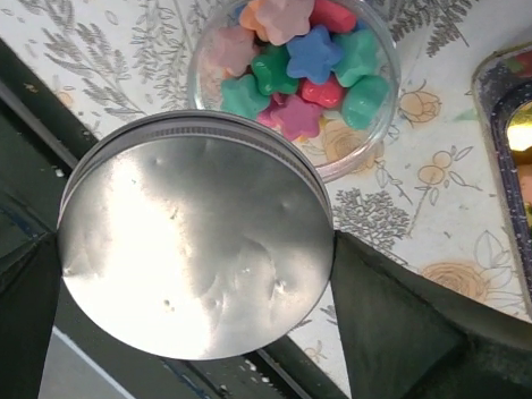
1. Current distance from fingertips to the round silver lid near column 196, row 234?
1.6 centimetres
